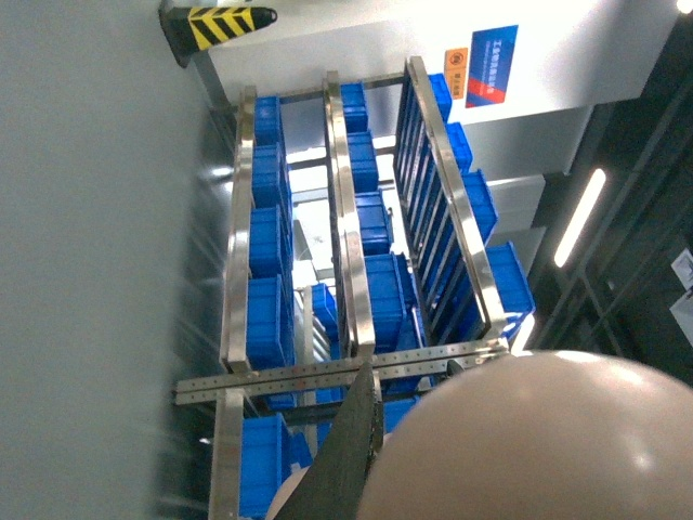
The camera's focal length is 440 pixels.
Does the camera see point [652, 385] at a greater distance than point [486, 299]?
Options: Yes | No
No
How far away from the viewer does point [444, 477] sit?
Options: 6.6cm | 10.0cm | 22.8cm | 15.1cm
6.6cm
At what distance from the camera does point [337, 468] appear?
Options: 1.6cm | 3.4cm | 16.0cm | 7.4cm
7.4cm
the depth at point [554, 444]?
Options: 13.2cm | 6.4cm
6.4cm
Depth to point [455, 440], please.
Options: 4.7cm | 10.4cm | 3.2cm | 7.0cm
7.0cm
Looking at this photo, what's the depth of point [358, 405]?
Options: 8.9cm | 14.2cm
8.9cm
